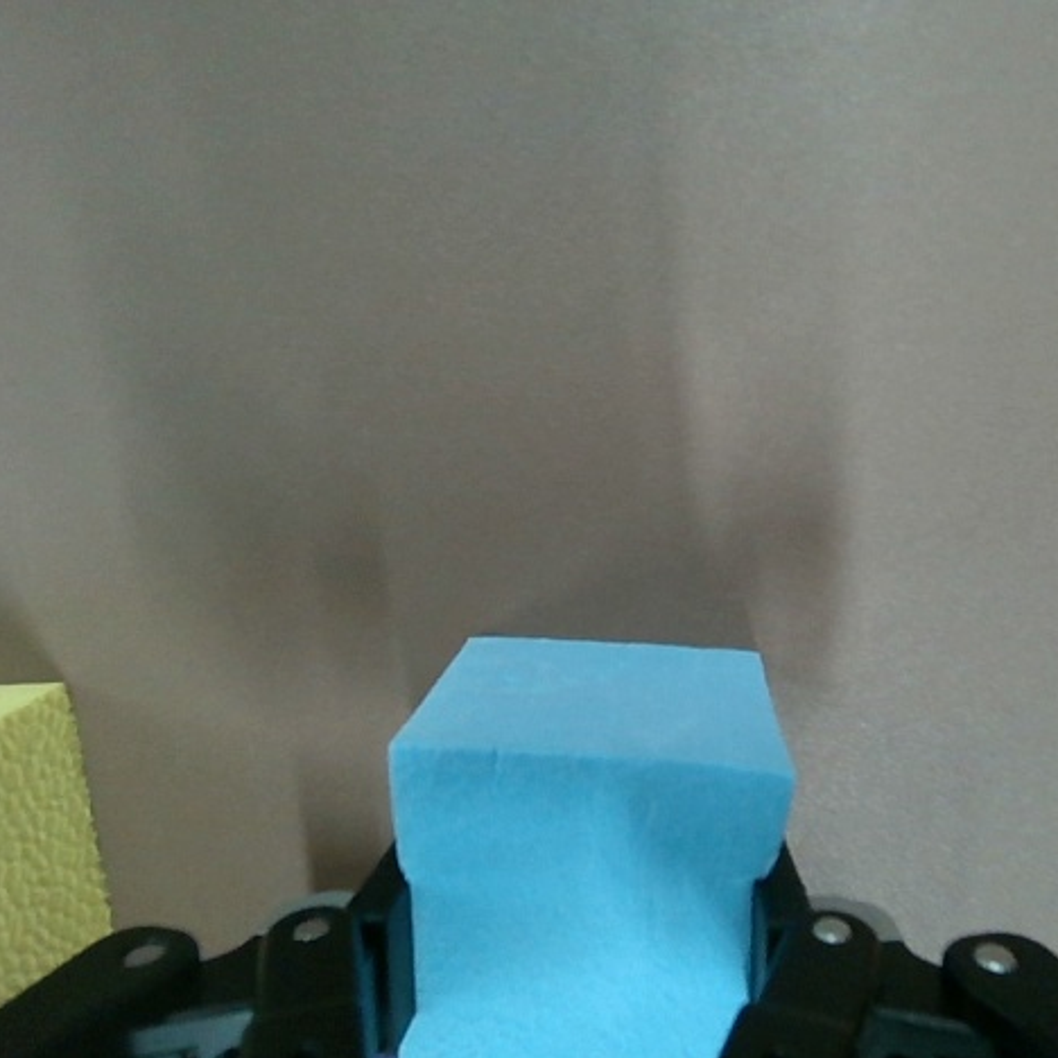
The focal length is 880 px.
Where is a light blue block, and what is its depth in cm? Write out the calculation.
Pixel: (593, 792)
Opposite edges: (401, 861), (772, 861)
Apparent size = 772 - 401 = 371 px
Real size ≈ 5.6 cm
Distance = focal length × real size / apparent size = 880 × 5.6 / 371 = 13.3 cm
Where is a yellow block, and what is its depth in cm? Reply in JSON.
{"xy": [12, 876], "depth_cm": 17.1}
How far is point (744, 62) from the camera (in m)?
0.158
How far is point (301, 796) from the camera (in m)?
0.191
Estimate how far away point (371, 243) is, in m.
0.167
